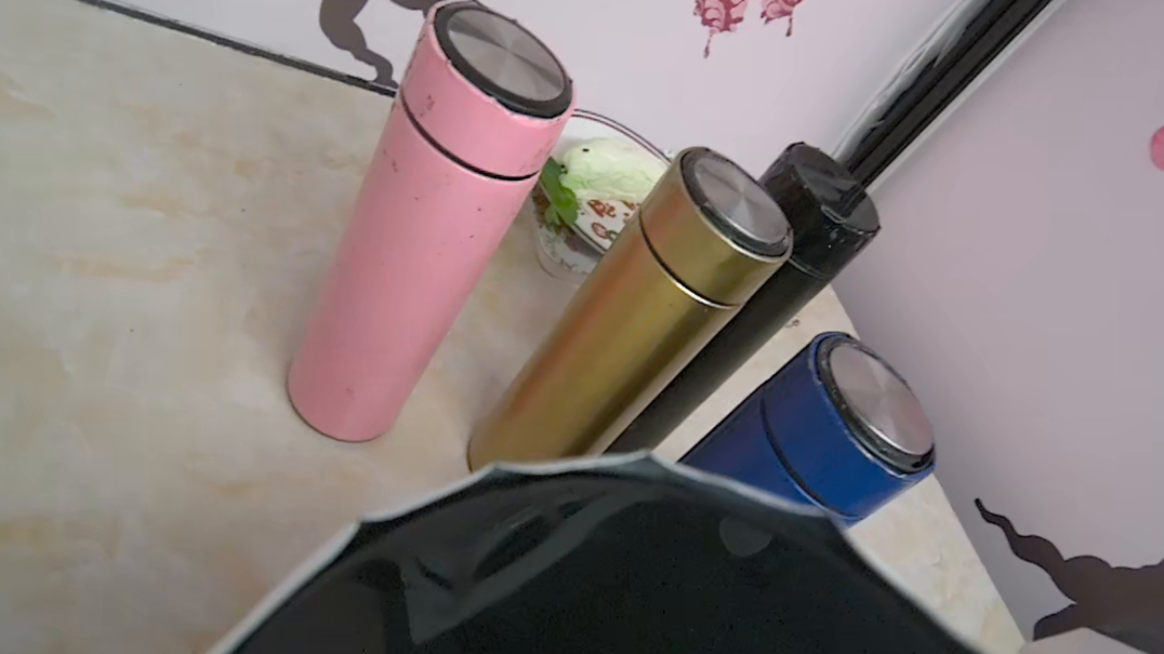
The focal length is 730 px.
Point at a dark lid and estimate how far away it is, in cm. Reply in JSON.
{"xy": [827, 203], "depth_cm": 35.3}
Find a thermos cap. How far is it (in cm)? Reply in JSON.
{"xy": [711, 222], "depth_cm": 29.0}
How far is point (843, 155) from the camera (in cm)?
89.8
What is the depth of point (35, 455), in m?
0.321
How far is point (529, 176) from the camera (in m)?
0.288
